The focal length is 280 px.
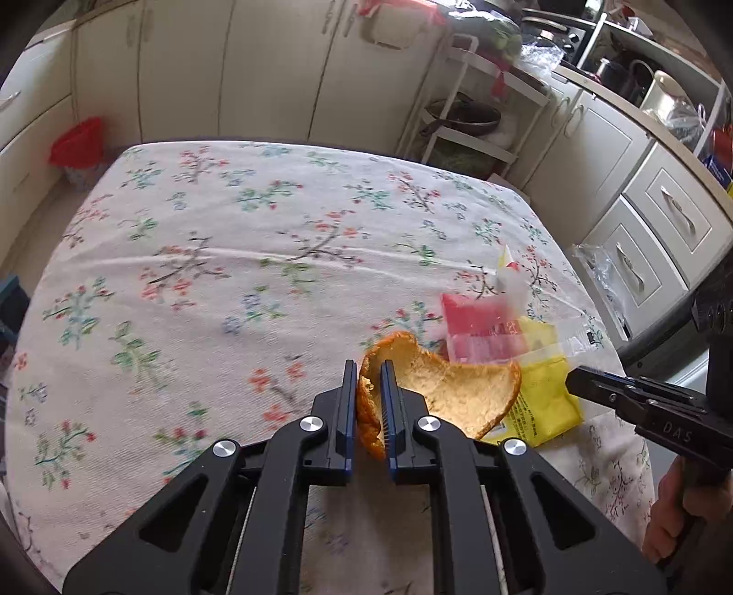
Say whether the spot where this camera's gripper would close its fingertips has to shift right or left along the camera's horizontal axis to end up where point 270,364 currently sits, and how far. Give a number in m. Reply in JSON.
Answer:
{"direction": "left", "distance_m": 0.043}

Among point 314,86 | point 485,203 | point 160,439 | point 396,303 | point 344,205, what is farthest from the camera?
point 314,86

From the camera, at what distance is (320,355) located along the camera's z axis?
0.132m

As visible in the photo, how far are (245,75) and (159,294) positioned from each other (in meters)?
1.005

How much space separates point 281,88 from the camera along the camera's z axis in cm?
76.5

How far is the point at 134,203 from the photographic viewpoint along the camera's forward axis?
146mm

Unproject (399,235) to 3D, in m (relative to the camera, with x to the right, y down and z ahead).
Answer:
(0.025, -0.046, 0.203)

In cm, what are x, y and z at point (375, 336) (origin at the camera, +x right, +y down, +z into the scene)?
(0.6, 2.0, 14.7)

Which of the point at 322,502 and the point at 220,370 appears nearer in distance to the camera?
the point at 322,502

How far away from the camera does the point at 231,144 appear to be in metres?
0.216

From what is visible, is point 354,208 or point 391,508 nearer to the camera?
point 391,508

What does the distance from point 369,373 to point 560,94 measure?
43.06 inches

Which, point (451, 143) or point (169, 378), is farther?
point (451, 143)

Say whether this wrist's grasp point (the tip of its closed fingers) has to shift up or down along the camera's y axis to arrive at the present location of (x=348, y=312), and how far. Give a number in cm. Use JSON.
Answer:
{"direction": "up", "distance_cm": 2.7}

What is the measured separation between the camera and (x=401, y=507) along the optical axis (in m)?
0.098

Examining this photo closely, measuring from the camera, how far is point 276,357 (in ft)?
0.411

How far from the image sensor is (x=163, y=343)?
0.109m

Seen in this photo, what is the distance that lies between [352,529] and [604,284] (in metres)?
0.798

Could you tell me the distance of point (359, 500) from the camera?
96mm

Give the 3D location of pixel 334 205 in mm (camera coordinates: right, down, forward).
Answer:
(-23, -69, 202)

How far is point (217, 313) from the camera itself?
0.419ft

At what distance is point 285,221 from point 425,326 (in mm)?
112

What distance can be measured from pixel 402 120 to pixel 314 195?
973mm

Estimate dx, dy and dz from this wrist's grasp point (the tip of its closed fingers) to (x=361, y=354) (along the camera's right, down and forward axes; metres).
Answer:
(-0.001, -0.007, 0.008)

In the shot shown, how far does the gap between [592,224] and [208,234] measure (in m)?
0.897

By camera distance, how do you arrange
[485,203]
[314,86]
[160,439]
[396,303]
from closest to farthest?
[160,439]
[396,303]
[485,203]
[314,86]

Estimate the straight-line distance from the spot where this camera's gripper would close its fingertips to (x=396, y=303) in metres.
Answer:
0.050
